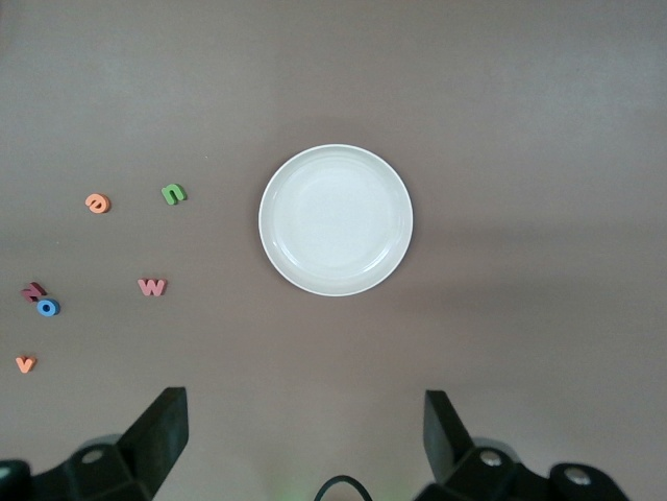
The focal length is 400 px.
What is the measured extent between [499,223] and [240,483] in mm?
573

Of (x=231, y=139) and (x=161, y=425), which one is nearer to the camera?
(x=161, y=425)

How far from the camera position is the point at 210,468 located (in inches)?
25.43

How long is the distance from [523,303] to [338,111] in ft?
1.214

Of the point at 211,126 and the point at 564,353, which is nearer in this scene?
the point at 211,126

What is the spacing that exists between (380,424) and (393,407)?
0.035 meters

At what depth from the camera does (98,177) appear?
52.4 cm

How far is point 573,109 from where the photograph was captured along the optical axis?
50.8cm

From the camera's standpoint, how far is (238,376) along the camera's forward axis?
23.68 inches

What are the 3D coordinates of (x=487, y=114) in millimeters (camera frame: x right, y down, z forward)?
(191, -175, 508)

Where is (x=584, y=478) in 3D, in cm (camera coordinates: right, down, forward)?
(5.8, 5.3, 9.3)

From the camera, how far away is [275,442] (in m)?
0.632

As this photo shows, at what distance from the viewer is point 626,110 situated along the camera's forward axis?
50.9cm

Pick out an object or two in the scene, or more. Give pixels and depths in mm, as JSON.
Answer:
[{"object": "beige plate", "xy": [337, 218], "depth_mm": 536}]

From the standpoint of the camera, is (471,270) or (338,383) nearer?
(471,270)

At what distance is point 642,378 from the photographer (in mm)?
603

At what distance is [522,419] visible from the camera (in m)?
0.620

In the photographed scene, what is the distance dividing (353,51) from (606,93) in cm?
32.2
